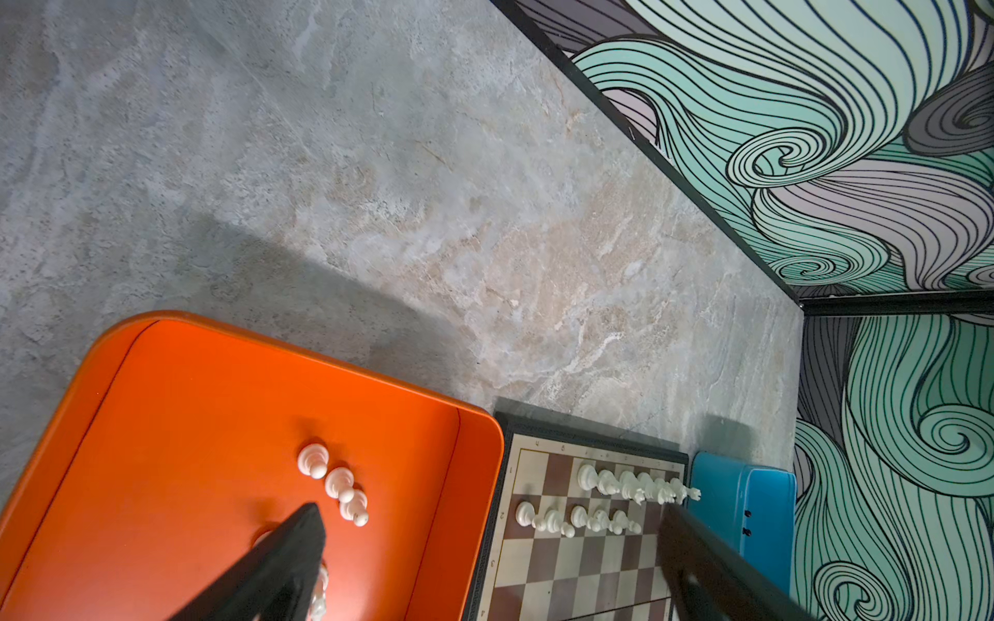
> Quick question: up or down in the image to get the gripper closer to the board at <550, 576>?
down
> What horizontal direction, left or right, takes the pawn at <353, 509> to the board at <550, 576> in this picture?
right
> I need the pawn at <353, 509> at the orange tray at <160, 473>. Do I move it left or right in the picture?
left
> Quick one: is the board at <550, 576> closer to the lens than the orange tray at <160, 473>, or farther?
farther
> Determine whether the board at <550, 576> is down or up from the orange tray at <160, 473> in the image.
down
